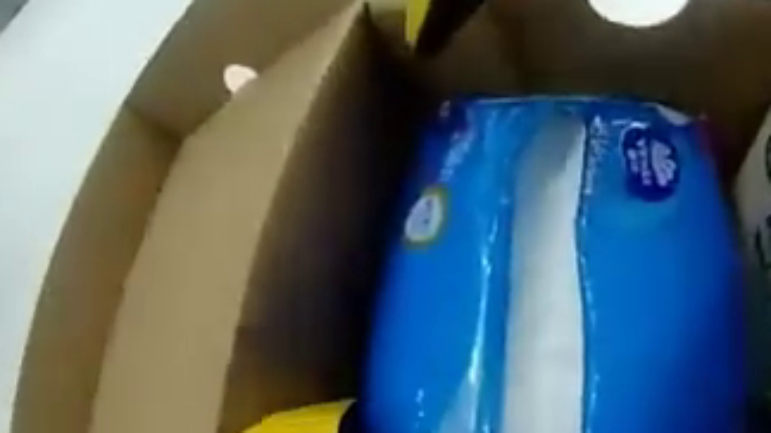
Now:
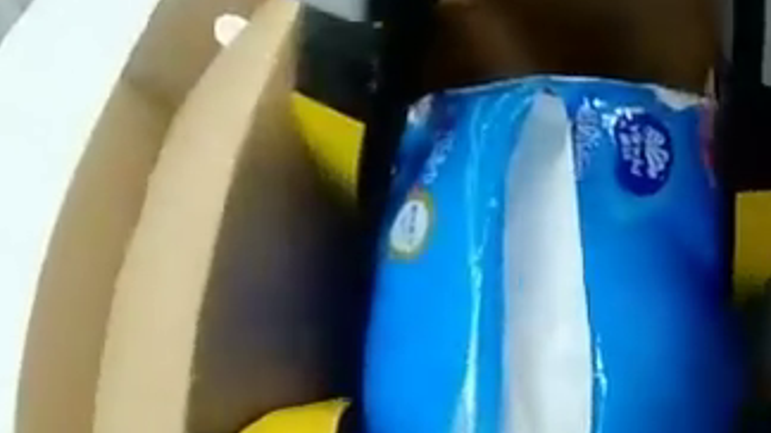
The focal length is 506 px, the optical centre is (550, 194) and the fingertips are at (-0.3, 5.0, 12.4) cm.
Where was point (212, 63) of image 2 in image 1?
[222, 107]
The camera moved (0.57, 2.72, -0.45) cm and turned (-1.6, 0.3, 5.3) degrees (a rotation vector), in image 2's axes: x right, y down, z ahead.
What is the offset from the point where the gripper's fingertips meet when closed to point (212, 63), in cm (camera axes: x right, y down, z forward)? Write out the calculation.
Same point in image 1: (222, 107)
Lens distortion: too large to triangulate
Depth by eye ≈ 17.4 cm
Right of the camera ≈ -14.3 cm
Down from the camera ≈ -5.5 cm
From the fingertips = (right, down, depth) - fingertips = (-14.3, -5.5, 17.4) - (-0.3, 5.0, 12.4) = (-14.0, -10.5, 5.0) cm
Between the fingers? no
